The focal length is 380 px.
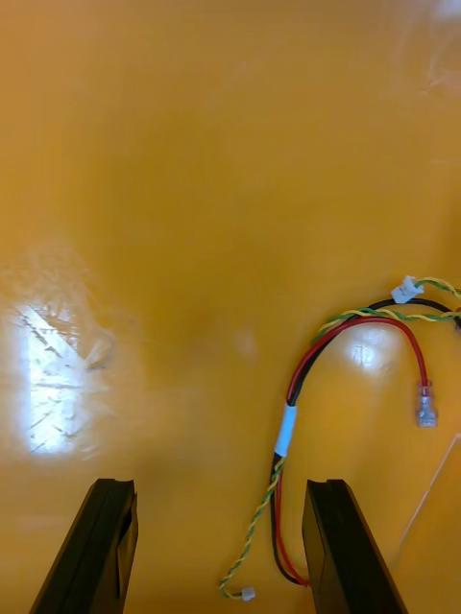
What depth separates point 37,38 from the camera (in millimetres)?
84

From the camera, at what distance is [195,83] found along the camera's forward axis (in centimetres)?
9.1

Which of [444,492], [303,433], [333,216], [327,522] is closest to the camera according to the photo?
[327,522]

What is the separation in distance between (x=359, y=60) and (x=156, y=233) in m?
0.07

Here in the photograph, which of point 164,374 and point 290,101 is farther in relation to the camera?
point 164,374

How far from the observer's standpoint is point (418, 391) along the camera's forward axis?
14.2cm

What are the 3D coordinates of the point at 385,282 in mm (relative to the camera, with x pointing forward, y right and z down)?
(121, 52, -8)

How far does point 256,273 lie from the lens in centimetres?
11.4

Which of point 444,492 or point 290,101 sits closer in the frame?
point 290,101

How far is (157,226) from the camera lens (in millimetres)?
105

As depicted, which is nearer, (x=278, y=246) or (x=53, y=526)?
(x=278, y=246)

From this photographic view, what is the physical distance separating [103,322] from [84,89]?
0.204 ft

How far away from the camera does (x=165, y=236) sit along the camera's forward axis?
0.11m

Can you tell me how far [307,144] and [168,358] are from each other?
2.97 inches

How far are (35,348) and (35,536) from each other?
88 mm

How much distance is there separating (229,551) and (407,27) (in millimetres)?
199

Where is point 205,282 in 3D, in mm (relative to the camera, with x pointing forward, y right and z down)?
(113, -5, -7)

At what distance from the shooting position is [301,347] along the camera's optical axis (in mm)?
127

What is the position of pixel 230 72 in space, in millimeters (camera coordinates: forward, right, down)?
(91, 2, -57)

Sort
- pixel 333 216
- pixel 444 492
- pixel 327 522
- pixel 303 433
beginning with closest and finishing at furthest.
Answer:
1. pixel 327 522
2. pixel 333 216
3. pixel 303 433
4. pixel 444 492

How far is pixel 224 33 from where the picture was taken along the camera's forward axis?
8.8 cm

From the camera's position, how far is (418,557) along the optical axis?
0.581 ft
